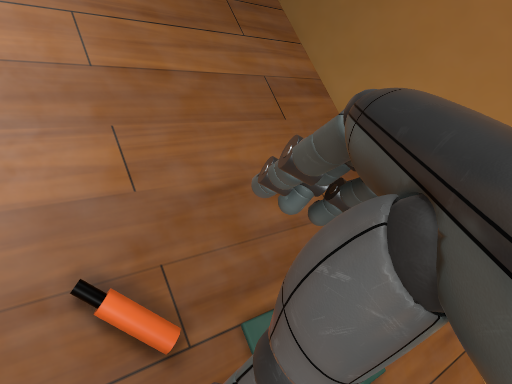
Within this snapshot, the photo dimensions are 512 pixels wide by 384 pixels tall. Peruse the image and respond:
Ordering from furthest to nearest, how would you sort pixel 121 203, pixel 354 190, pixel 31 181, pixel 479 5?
pixel 479 5 > pixel 121 203 > pixel 31 181 > pixel 354 190

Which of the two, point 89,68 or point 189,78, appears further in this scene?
point 189,78

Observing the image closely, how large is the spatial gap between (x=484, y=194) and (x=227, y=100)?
0.56 meters

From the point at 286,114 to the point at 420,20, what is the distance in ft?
1.31

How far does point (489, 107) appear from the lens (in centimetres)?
75.9

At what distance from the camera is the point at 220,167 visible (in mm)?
543

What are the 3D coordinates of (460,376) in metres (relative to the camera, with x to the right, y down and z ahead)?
(0.310, 0.280, 0.607)

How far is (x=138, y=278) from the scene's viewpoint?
0.41 meters

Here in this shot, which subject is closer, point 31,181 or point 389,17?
point 31,181

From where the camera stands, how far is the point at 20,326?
340 mm

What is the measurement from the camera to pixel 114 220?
42.8cm

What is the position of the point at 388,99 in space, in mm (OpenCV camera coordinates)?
(40, -28, 120)

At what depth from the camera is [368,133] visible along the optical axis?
11.6 cm

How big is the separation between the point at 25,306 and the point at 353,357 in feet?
1.13

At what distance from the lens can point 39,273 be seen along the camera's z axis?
0.37m

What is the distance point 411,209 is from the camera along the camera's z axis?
0.09 meters

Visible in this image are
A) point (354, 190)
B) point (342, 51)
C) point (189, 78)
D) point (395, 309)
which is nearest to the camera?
point (395, 309)

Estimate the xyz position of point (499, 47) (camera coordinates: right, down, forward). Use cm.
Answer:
(44.5, -26.4, 73.2)

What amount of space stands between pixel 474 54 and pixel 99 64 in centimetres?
67.5

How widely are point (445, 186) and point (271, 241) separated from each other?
45.5cm

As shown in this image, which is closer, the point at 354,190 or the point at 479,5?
the point at 354,190

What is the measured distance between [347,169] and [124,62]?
425mm

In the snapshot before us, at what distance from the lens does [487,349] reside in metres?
0.07
